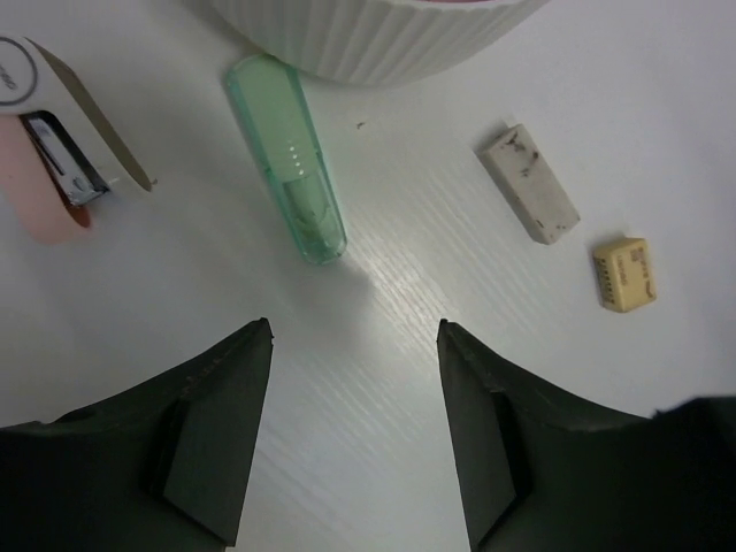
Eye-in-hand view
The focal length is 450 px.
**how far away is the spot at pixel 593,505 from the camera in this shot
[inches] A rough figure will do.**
Approximately 2 in.

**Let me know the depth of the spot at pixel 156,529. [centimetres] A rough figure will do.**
The depth is 7 cm.

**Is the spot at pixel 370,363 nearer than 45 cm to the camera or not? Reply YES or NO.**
YES

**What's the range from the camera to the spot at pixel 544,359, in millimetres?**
I'd estimate 226 mm.

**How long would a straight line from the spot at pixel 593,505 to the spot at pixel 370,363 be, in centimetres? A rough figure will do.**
It comes to 16 cm.

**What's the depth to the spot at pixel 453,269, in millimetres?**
Maybe 209 mm.

